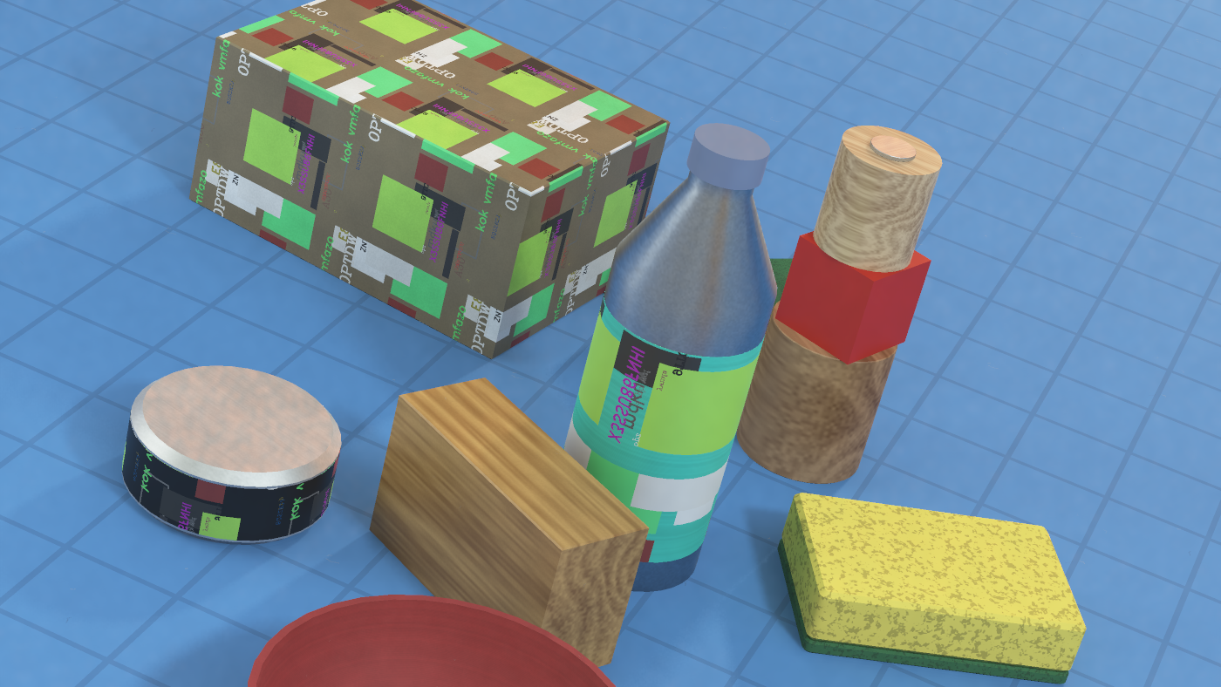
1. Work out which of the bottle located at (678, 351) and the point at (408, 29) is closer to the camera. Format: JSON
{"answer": "bottle located at (678, 351)"}
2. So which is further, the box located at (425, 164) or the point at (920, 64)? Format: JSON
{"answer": "point at (920, 64)"}
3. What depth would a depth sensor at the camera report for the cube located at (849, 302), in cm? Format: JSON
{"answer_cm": 115.5}
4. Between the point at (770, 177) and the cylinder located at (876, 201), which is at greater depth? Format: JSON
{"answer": "point at (770, 177)"}
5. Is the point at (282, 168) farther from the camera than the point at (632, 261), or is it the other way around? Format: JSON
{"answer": "point at (282, 168)"}
